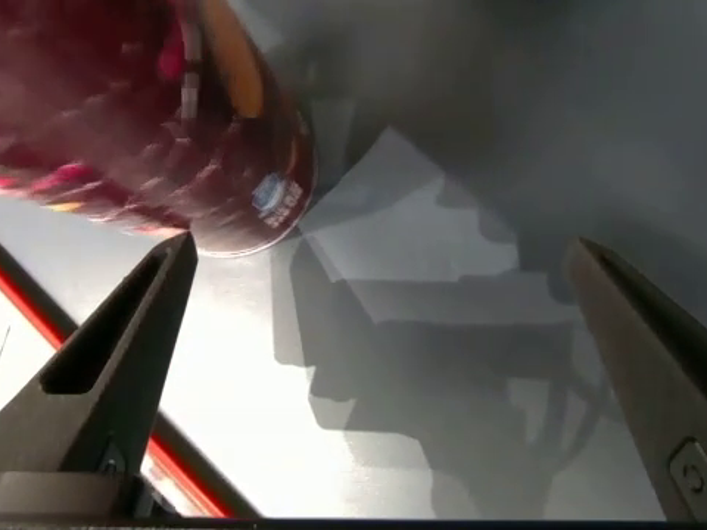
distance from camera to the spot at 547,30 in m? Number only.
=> 0.197
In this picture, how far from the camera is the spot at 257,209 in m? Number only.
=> 0.150
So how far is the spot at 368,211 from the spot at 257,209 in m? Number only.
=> 0.054
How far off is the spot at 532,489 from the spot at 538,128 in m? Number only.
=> 0.137
